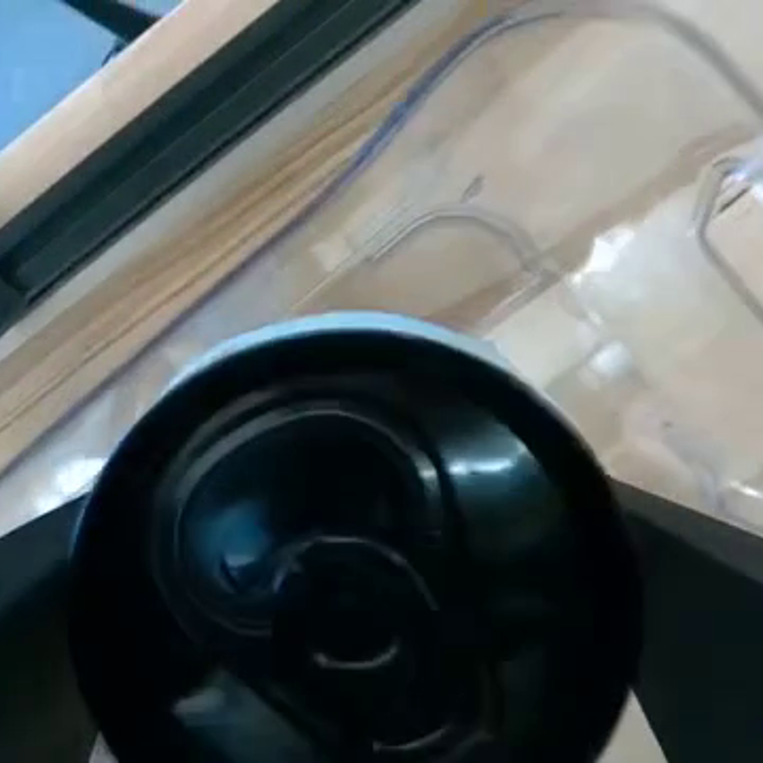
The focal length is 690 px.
**Question:** Say whether the black-topped cylindrical metal can seen at x=348, y=539 is less than 0.7 in from the pincer tips. Write 1 for yes and 0 for no.
**Answer:** 0

